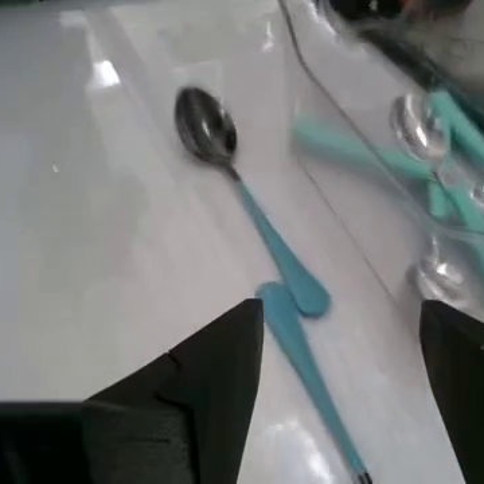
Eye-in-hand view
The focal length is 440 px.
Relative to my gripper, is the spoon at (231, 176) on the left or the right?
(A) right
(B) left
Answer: B
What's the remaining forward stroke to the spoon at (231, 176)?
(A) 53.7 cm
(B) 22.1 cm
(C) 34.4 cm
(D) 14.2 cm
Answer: B
